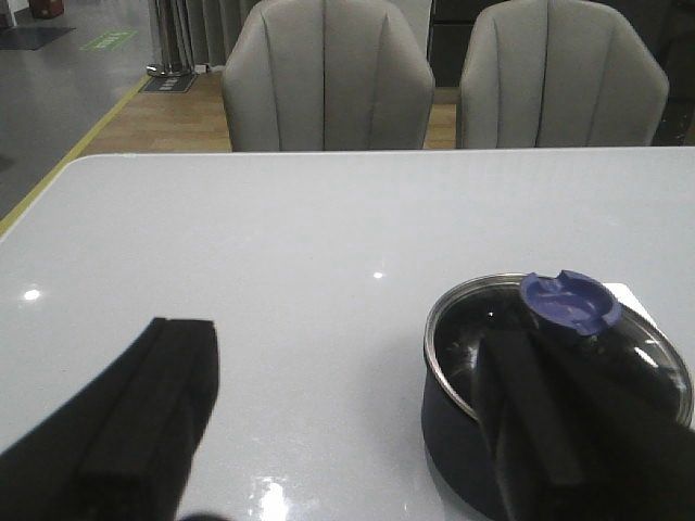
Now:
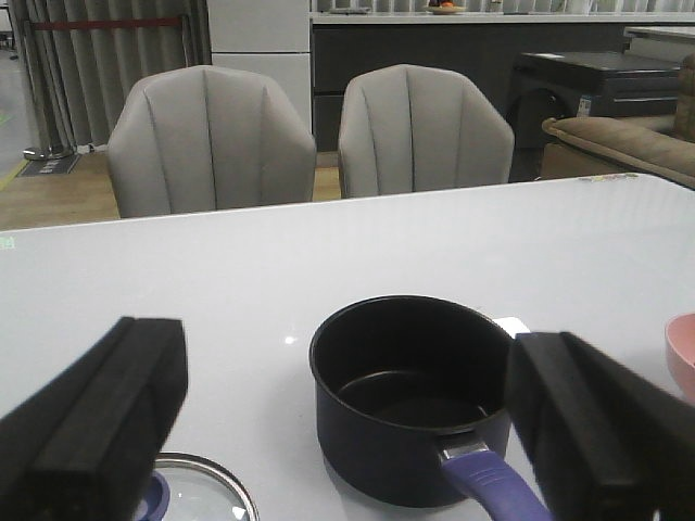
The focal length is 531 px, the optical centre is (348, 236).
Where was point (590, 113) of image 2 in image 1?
out of view
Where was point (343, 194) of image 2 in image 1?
[458, 138]
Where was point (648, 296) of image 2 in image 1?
out of view
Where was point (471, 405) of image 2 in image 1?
hidden
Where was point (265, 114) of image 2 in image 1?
[384, 45]
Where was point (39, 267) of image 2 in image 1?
[155, 196]
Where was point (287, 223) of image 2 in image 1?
[399, 171]
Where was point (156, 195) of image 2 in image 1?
[267, 126]
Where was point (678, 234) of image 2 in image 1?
out of view
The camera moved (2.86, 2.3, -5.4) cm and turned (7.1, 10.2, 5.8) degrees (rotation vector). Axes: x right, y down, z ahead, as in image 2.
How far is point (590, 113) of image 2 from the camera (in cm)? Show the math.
In image 1: out of view, so can't triangulate
Estimated depth ≈ 199.2 cm
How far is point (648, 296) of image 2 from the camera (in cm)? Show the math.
In image 1: out of view, so can't triangulate
Estimated depth ≈ 67.5 cm
